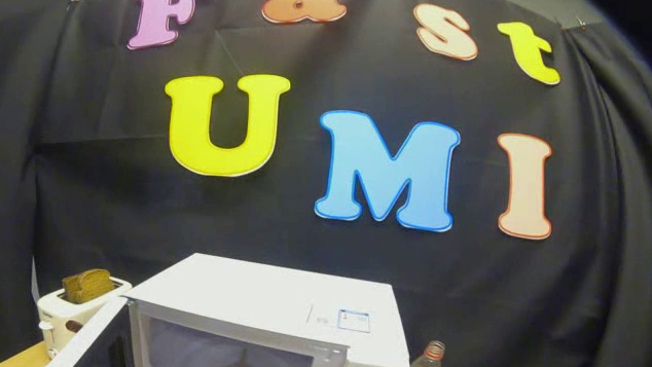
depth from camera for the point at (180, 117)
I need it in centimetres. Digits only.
80
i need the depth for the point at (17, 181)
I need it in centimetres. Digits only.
66
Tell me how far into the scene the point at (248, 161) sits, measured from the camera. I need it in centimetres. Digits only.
80
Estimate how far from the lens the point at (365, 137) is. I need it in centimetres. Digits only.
80
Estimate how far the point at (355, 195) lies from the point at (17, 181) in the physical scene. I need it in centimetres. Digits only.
96
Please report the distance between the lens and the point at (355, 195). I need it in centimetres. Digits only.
79
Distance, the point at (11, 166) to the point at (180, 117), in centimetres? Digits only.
56
